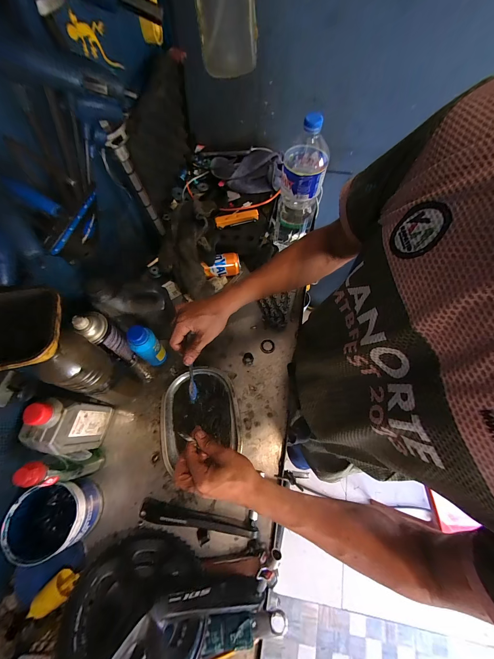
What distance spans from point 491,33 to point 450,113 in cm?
83.8

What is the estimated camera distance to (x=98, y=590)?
1.169ft

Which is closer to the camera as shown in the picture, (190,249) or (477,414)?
(477,414)

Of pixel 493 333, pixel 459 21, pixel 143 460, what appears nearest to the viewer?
pixel 493 333

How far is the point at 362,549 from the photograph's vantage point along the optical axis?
0.309m

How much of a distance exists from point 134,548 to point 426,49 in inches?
49.78

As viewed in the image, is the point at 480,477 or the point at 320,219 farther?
the point at 320,219

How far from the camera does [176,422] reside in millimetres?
519

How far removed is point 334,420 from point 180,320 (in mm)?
292

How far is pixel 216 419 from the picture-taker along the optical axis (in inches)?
20.60

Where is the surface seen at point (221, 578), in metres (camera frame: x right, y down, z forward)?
(-0.042, 0.405, 0.403)

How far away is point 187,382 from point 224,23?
0.536 metres

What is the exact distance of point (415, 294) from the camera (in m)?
0.208

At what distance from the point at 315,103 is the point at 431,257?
2.485 ft

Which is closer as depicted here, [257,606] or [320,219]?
[257,606]

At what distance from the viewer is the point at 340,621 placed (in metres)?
1.032

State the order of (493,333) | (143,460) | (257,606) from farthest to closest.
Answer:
(143,460), (257,606), (493,333)

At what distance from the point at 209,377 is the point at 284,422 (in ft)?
0.614

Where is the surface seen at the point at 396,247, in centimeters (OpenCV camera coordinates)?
(13.8, -7.6, 22.9)

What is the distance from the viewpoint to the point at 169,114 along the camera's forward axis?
64.2 cm

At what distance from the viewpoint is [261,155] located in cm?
70.1

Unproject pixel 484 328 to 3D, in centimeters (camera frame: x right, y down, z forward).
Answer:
(16.4, -0.1, 17.1)

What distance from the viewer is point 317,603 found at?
1063 mm
